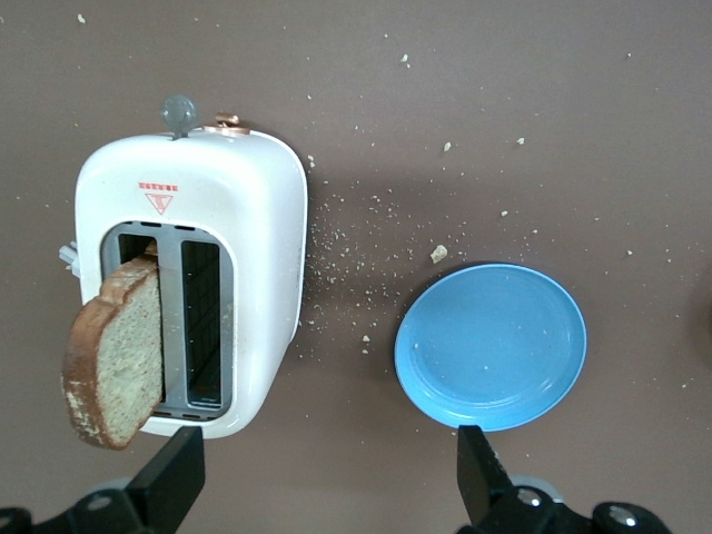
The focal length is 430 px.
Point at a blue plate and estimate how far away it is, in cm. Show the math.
Location: (491, 344)
Edge pixels: (395, 347), (585, 347)
Span in the image = 585 − 395 = 190 px
Real span ≈ 19.7 cm
Depth = focal length × real span / span in the image = 430 × 19.7 / 190 = 44.6 cm
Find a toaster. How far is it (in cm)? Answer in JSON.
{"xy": [216, 191], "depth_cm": 26.3}
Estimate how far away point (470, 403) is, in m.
0.490
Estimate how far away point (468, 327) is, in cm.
46.1
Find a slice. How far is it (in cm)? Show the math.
Location: (112, 372)
Edge pixels: (112, 275), (112, 448)
Span in the image = 448 − 275 = 173 px
Real span ≈ 10.4 cm
Depth = focal length × real span / span in the image = 430 × 10.4 / 173 = 25.8 cm
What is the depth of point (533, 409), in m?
0.473
